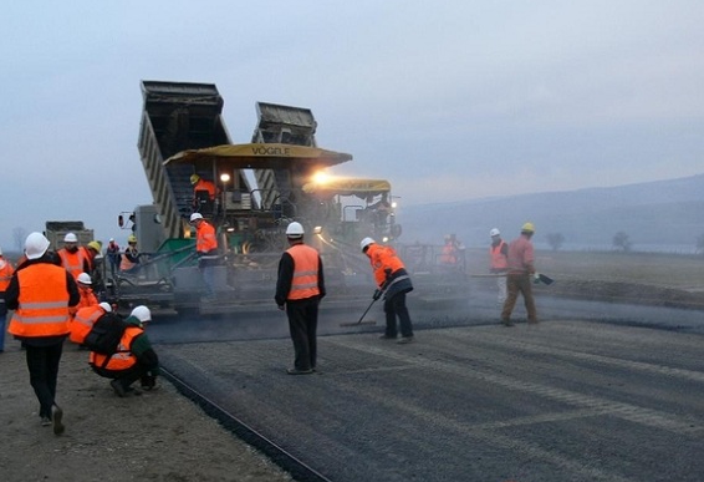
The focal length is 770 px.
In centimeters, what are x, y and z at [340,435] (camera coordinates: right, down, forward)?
(-9, 143, 570)

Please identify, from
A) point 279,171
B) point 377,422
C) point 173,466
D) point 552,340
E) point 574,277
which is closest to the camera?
point 173,466

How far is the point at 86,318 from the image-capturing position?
7.38 m

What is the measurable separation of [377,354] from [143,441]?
4136mm

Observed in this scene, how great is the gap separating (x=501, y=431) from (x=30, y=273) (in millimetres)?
3864

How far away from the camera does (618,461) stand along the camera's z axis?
4.88 metres

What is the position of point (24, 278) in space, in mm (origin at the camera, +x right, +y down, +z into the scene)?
(-2594, 295, 6140)

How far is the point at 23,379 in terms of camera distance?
850 cm

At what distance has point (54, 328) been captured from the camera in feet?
20.2

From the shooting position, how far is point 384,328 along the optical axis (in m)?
11.9

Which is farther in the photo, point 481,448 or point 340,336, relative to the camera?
point 340,336

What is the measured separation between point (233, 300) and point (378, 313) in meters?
2.79

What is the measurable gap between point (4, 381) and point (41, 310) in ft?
9.22

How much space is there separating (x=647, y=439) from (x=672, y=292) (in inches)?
496

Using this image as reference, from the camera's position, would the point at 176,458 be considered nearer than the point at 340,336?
Yes

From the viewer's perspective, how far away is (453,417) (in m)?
6.13

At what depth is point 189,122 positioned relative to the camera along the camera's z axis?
57.7 ft

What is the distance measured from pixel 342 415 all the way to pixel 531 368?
2750mm

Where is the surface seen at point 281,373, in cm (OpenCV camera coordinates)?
(-76, 142, 831)

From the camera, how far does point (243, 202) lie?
1428cm

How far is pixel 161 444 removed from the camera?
5.63m

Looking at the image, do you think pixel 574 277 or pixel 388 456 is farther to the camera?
pixel 574 277

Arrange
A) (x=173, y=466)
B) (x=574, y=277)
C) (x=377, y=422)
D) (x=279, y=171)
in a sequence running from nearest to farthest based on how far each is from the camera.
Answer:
(x=173, y=466) → (x=377, y=422) → (x=279, y=171) → (x=574, y=277)
